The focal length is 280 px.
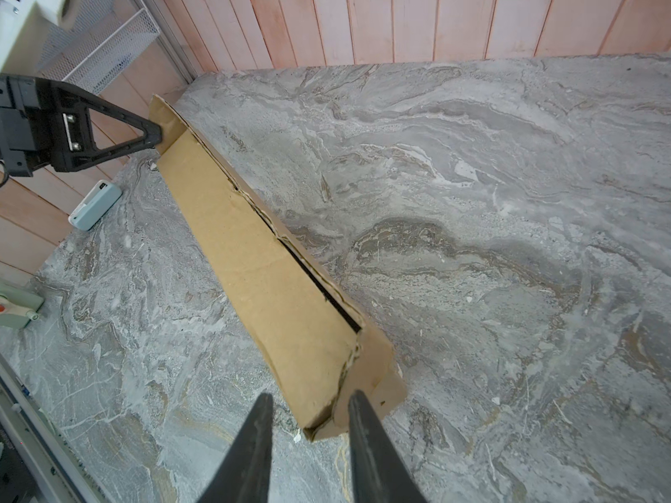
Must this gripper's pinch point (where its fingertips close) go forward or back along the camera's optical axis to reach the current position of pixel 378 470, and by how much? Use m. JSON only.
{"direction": "back", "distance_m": 0.031}

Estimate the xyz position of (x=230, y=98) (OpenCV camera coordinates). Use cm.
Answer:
(-24.0, -32.3, 61.0)

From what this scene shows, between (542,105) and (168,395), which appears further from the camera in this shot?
(542,105)

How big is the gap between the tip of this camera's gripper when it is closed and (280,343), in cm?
6.4

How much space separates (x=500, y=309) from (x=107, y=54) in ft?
2.44

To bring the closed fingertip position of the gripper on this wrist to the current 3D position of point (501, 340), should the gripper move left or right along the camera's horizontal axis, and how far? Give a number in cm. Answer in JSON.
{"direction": "right", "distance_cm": 16.2}

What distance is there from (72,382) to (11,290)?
0.20 meters

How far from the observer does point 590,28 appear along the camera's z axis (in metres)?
0.40

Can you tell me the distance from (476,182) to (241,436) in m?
0.37

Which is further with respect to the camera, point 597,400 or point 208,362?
point 208,362

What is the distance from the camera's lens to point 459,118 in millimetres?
419

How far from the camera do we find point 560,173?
13.58 inches

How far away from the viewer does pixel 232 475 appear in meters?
0.06

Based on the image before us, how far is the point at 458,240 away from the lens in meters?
0.34

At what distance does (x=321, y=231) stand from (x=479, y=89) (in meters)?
0.31

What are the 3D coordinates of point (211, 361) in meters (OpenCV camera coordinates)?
(-0.152, 0.125, 0.333)

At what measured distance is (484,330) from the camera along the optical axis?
287 mm

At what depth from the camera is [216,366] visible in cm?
32.9

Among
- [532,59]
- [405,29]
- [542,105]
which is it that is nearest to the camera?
[542,105]

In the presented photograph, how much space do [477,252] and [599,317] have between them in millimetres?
107

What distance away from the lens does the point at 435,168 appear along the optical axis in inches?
15.29

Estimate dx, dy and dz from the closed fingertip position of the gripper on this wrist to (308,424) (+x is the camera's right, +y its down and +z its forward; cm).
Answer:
(-0.4, 3.1, 4.4)

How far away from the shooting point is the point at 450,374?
276 mm

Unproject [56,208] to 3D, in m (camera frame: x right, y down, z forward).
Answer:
(-0.613, -0.087, 0.561)

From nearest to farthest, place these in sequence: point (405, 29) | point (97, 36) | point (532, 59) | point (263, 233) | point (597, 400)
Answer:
point (263, 233)
point (597, 400)
point (532, 59)
point (405, 29)
point (97, 36)

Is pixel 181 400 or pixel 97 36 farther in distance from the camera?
pixel 97 36

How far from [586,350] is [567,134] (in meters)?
0.24
